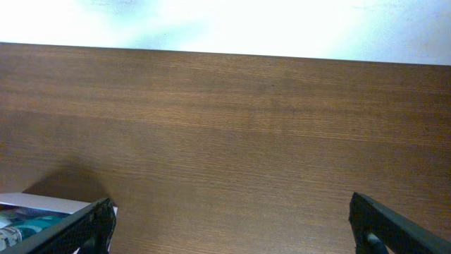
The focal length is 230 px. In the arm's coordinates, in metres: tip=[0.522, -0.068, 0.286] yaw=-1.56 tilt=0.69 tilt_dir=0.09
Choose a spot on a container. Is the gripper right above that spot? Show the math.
Container: pixel (35, 204)
Where the gripper would land: (236, 193)
Error right in the picture ≈ -0.293 m
Error up in the picture ≈ -0.018 m
Picture right, in the arm's axes = (cos(yaw), sin(yaw)) = (cos(-1.56), sin(-1.56)) = (0.011, -1.000)
Picture up, in the arm's axes = (-sin(yaw), cos(yaw)) = (1.000, 0.011)
Move = error right * picture right + error up * picture up = -0.293 * (0.011, -1.000) + (-0.018) * (1.000, 0.011) = (-0.021, 0.293) m
New position = tip + move = (0.522, -0.068) + (-0.021, 0.293) = (0.501, 0.225) m
Distance to move = sqrt((-0.021)^2 + 0.293^2) = 0.294 m
Lined up (within 0.02 m)? 0.294 >= 0.02, so no
